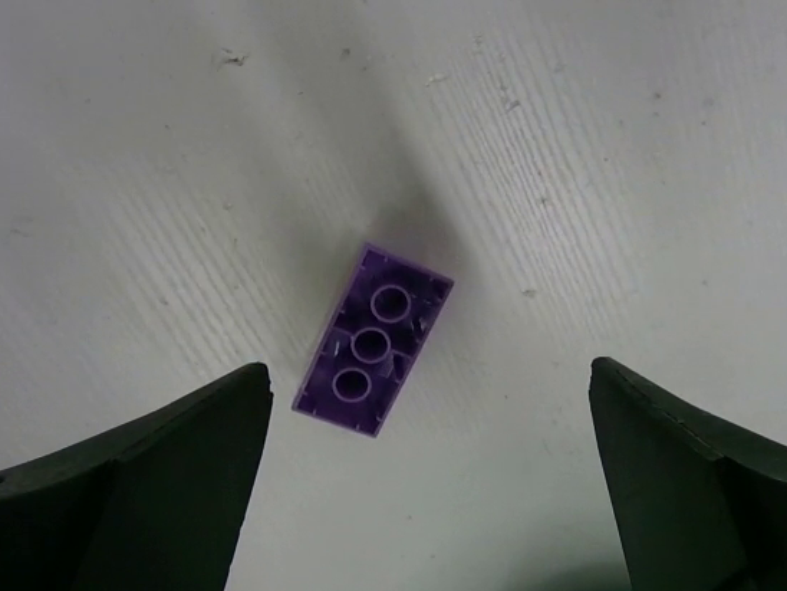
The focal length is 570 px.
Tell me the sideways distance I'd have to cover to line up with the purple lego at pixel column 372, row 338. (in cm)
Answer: 2.0 cm left.
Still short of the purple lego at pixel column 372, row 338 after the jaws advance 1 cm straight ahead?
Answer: Yes.
